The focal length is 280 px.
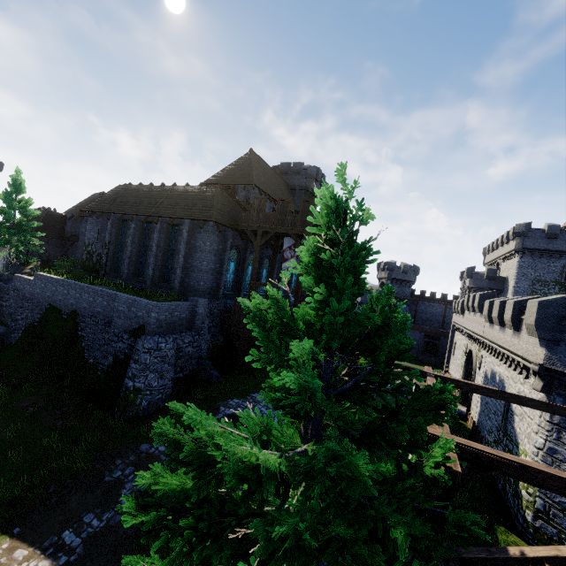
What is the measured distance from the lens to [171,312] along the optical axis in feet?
58.2

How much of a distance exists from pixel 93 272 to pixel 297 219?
2013 cm

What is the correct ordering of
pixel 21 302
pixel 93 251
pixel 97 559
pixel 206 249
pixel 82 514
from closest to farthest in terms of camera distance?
pixel 97 559
pixel 82 514
pixel 206 249
pixel 21 302
pixel 93 251

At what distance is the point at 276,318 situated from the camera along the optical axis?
12.5ft

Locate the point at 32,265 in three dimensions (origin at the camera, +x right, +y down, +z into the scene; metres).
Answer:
(-24.09, -1.66, 27.19)

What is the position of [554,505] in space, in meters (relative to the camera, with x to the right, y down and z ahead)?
(12.45, 10.19, 12.96)

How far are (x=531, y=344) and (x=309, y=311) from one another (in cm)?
1718

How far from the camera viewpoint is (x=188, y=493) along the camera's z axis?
12.0ft

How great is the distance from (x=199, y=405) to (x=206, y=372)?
124 inches

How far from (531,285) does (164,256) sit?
155 ft

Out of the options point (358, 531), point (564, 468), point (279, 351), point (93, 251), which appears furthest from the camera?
point (93, 251)

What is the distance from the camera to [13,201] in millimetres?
25266

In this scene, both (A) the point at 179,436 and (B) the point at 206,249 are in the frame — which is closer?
(A) the point at 179,436

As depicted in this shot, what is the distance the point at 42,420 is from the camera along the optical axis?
14430 mm

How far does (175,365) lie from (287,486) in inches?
634

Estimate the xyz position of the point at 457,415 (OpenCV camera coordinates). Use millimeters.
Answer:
(17358, 13140, 28125)

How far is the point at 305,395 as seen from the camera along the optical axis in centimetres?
310

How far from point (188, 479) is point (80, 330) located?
19.8 m

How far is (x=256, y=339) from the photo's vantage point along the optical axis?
21078 mm

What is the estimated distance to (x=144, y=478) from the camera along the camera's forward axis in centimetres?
360

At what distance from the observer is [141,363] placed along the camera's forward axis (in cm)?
1578

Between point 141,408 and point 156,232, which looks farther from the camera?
point 156,232

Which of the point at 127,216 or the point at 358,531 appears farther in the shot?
the point at 127,216
